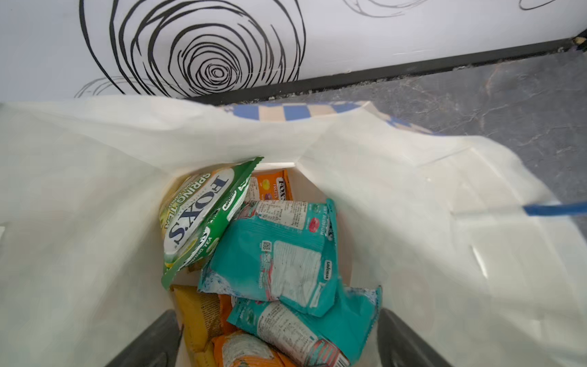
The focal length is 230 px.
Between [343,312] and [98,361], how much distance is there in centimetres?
20.1

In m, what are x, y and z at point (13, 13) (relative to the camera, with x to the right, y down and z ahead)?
(-0.316, -0.179, 0.243)

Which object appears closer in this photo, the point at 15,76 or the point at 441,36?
the point at 15,76

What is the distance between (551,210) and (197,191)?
0.253 meters

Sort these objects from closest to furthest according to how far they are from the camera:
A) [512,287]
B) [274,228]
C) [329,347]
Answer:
[512,287] < [329,347] < [274,228]

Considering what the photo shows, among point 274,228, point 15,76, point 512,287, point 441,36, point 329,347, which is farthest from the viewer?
point 441,36

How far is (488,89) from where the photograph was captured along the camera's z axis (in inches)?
17.91

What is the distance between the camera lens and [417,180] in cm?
16.0

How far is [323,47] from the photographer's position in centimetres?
39.1

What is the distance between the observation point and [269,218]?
268 millimetres

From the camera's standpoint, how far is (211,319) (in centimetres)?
26.0

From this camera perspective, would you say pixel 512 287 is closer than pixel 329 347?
Yes

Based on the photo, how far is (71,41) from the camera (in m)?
0.284

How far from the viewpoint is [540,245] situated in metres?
0.118

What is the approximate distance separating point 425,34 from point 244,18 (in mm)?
314

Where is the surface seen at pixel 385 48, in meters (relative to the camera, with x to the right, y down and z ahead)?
(0.163, -0.225, 0.424)

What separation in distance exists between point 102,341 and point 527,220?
278 millimetres

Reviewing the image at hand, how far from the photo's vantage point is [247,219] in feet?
0.864

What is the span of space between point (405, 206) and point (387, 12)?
0.316 meters

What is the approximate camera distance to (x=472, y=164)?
0.406 ft

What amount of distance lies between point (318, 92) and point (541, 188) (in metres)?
0.343

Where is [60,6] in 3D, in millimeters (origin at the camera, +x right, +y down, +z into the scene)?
(-266, -189, 249)

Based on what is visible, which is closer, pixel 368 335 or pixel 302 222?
pixel 368 335
